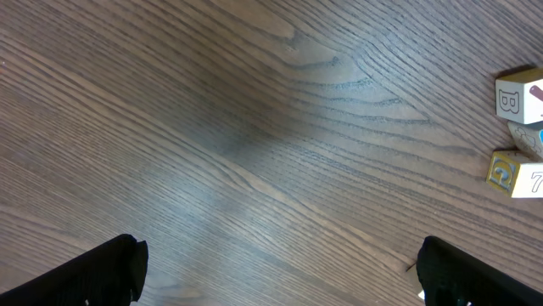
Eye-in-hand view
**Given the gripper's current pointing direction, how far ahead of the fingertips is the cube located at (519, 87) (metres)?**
0.123

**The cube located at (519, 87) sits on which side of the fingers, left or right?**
right

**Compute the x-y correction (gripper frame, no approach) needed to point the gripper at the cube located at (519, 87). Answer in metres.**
right 0.175, up 0.029

